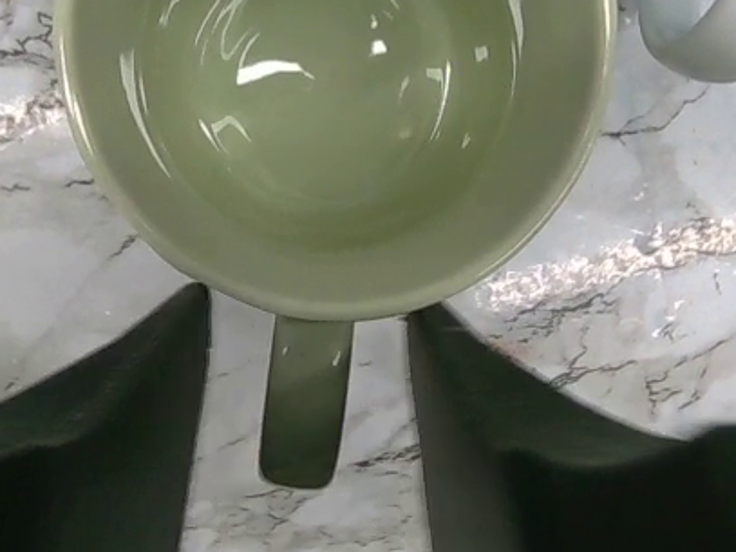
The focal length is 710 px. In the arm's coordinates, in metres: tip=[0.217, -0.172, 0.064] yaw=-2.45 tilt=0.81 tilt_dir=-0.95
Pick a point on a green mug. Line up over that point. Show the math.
Green mug: pixel (335, 2)
Spot straight below the gripper: (307, 304)
Gap right in the picture ≈ 0.008 m
Gap up in the picture ≈ 0.068 m
Picture right, in the arm's axes = (cos(yaw), sin(yaw)) = (cos(-2.45), sin(-2.45)) = (-0.770, -0.638)
Picture up, in the arm's axes = (-sin(yaw), cos(yaw)) = (0.638, -0.770)
Move = gap right · picture right + gap up · picture up = 0.008 · (-0.770, -0.638) + 0.068 · (0.638, -0.770) = (0.037, -0.057) m
Goal = tip + move = (0.217, -0.172) + (0.037, -0.057) = (0.254, -0.229) m
Length of the move = √(0.037² + (-0.057)²) = 0.068 m
Lined up before the move (within 0.02 m)? 0.068 ≥ 0.02, so no
